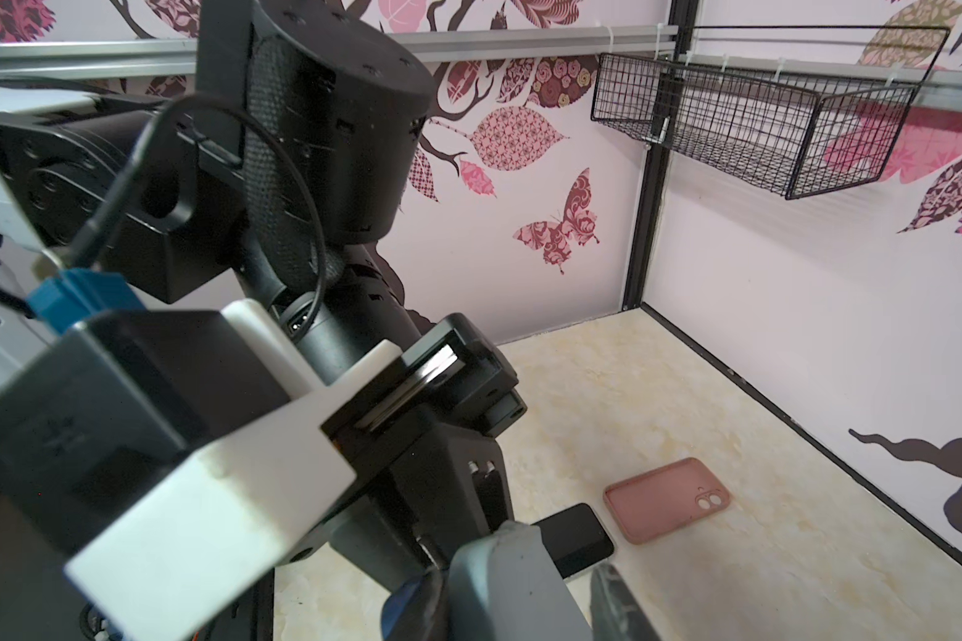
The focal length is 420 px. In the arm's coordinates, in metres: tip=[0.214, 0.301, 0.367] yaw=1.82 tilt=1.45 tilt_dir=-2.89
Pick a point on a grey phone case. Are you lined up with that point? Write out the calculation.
Grey phone case: pixel (506, 627)
Where the gripper would land if lowered vertically: (513, 590)
Offset right in the picture ≈ -0.002 m
Offset up in the picture ≈ -0.007 m
Picture right, in the arm's axes = (cos(yaw), sin(yaw)) = (cos(1.82), sin(1.82)) = (-0.247, 0.969)
Picture up, in the arm's axes = (-sin(yaw), cos(yaw)) = (-0.969, -0.247)
Move = offset right × picture right + offset up × picture up = -0.002 × (-0.247, 0.969) + (-0.007) × (-0.969, -0.247) = (0.007, 0.000) m
Target = tip + move = (0.214, 0.301) + (0.007, 0.000) = (0.221, 0.301) m
Length of the move = √(0.007² + 0.000²) = 0.007 m
Lined up (within 0.02 m)? 0.007 < 0.02, so yes
